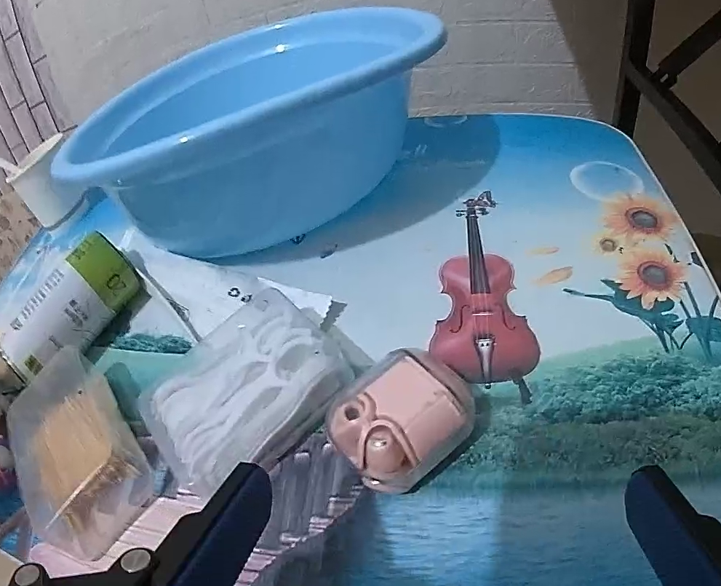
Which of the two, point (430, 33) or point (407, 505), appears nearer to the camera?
point (407, 505)

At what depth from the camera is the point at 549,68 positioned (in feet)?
2.035

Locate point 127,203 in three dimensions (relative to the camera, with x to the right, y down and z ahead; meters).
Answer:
(-0.129, -0.050, 0.217)

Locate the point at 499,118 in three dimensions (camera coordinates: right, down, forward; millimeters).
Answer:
(104, -141, 323)

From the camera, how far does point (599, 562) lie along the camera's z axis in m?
0.108

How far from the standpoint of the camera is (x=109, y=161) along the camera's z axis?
0.168 metres

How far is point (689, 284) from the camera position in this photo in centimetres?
17.6

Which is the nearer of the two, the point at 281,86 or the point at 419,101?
the point at 281,86

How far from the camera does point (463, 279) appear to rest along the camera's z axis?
20.7 cm

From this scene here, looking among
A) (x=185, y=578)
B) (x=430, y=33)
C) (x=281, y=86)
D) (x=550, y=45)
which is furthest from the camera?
(x=550, y=45)

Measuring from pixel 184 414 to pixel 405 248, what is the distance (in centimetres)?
13.6

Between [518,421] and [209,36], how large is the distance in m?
0.781

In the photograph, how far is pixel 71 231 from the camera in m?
0.369

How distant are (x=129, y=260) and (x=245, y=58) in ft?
0.655

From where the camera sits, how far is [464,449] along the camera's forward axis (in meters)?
0.149

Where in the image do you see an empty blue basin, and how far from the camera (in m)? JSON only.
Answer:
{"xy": [242, 145], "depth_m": 0.179}

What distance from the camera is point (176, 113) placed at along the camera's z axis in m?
0.327
